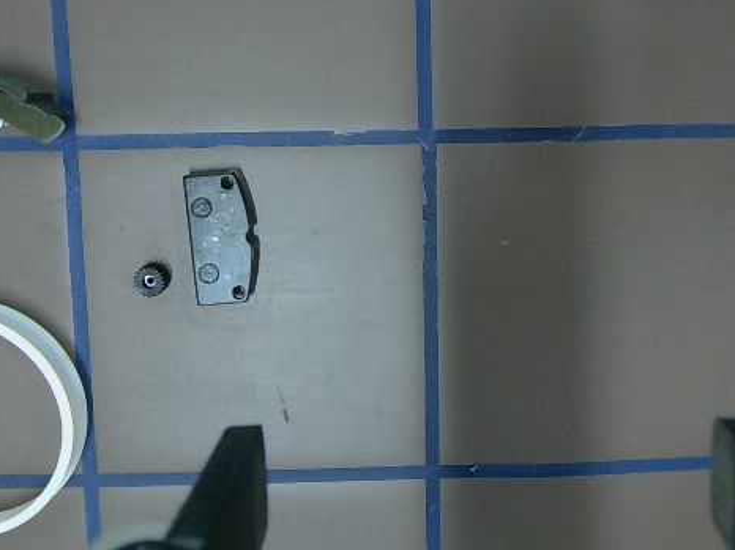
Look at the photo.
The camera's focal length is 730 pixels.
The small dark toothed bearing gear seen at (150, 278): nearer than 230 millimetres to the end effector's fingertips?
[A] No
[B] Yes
A
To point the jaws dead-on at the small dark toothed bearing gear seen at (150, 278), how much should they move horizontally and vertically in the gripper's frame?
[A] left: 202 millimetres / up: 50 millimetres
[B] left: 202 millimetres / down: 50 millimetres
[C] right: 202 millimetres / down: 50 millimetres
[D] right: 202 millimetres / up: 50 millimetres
B
